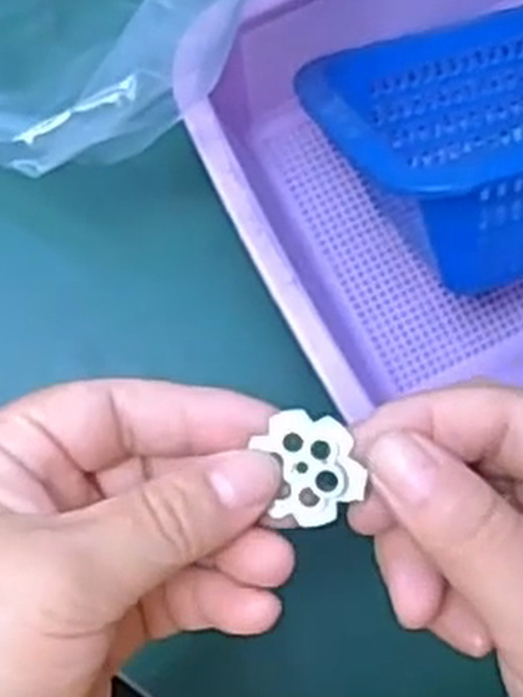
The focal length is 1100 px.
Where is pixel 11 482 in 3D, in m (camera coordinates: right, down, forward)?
(-0.054, 0.029, 0.236)

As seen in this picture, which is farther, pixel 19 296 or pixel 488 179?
pixel 19 296

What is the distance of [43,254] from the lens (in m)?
0.526

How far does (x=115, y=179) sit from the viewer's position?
20.62 inches

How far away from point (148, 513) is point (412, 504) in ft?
0.189

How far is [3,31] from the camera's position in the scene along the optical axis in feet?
1.664

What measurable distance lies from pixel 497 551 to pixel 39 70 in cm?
38.3

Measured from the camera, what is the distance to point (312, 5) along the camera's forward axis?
0.507 m

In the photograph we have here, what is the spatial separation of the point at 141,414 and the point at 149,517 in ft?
0.102

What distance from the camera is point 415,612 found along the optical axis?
0.254 m

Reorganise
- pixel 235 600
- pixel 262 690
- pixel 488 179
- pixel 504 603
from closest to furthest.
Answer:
pixel 504 603
pixel 235 600
pixel 488 179
pixel 262 690

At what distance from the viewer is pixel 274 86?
526 mm

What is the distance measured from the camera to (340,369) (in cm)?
44.3

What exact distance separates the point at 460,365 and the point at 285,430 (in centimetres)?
29.1

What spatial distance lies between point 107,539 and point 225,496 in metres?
0.029

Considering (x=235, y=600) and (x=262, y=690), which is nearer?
(x=235, y=600)

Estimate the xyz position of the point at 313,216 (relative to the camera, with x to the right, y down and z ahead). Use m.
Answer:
(0.026, -0.065, 0.534)

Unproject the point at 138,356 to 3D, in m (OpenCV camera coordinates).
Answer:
(-0.059, 0.004, 0.524)

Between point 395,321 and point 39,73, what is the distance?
0.693 ft

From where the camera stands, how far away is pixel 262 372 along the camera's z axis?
51.6cm

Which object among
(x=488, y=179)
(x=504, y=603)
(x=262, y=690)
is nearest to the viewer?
(x=504, y=603)

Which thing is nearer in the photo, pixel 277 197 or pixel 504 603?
pixel 504 603

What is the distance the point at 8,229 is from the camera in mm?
526
